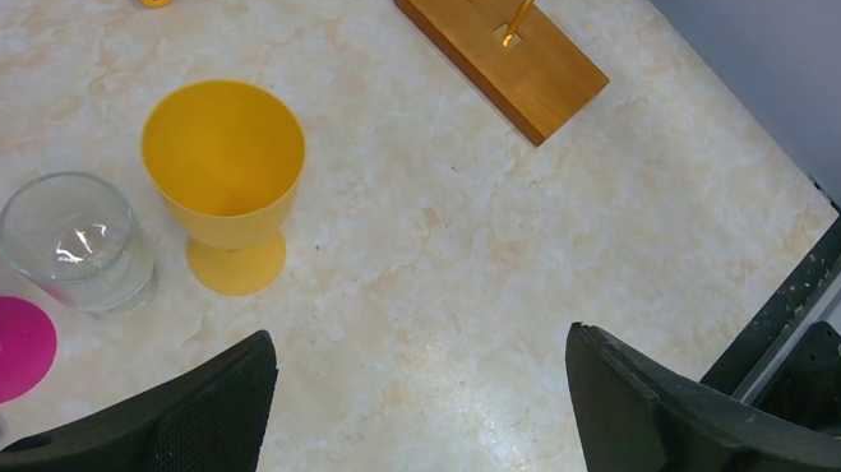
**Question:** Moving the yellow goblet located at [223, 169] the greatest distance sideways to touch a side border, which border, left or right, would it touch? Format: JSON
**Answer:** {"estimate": "right"}

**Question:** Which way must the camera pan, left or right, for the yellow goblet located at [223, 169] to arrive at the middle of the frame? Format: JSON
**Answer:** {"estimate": "left"}

